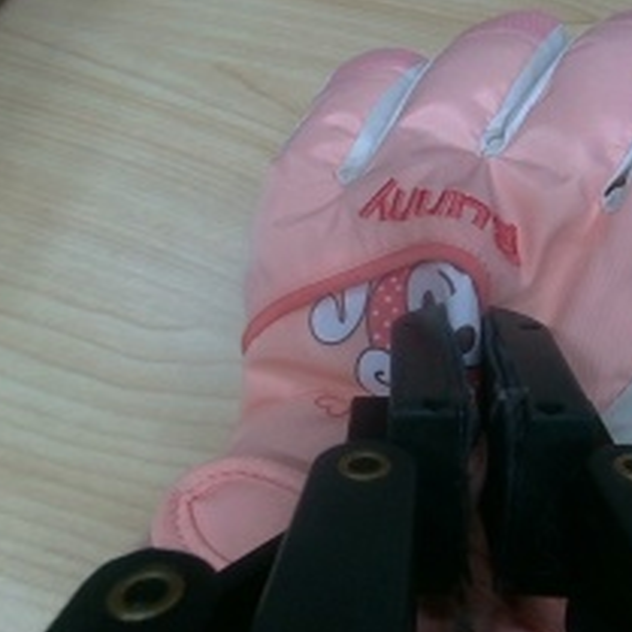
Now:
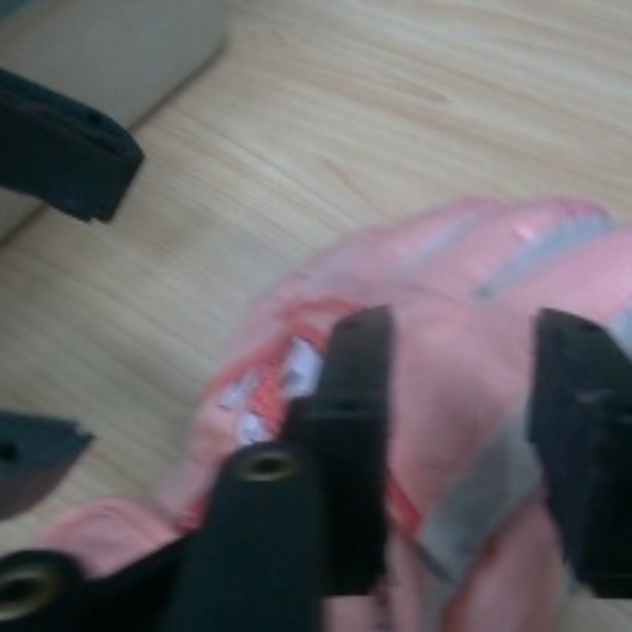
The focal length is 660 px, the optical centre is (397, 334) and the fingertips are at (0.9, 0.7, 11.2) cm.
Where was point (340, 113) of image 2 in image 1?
[218, 5]
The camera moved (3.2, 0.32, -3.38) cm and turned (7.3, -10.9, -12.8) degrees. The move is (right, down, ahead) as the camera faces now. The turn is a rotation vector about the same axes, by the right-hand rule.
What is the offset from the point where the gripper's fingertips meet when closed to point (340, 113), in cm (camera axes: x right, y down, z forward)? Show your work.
Match in image 1: (218, 5)
Lens distortion: small
Corrected for the turn = (218, 5) rotated by (-7.3, 10.9, 12.8) degrees = (415, 94)
Parallax in x = 415 - 340 = 75 px
Pixels from centre = 415 - 397 = 18 px
Depth = (focal length × move right - pixels from centre × move ahead) / parallax = (660 × 3.2 - 18 × (-3.38)) / 75 = (2112 - (-60.84)) / 75 = 2172.84 / 75 = 29.0 cm
Right of the camera = (x - centre x) × depth / focal length = (340 - 397) × 29.0 / 660 = -2.5 cm
Down from the camera = (y - centre y) × depth / focal length = (113 - 334) × 29.0 / 660 = -9.7 cm
From the fingertips = (right, down, depth) - fingertips = (-2.5, -9.7, 29.0) - (0.9, 0.7, 11.2) = (-3.4, -10.4, 17.8) cm
Between the fingers? no
